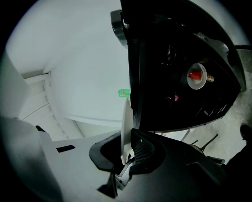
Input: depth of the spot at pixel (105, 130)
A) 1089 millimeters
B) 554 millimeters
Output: A
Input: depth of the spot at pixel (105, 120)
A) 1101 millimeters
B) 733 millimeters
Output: B
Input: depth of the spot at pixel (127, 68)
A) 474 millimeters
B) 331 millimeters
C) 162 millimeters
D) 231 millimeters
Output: A
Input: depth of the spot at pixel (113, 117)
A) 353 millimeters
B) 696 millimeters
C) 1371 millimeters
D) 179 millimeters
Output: B
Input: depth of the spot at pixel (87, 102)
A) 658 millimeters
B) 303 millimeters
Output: A
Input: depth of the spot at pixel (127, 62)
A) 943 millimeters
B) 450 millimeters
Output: B
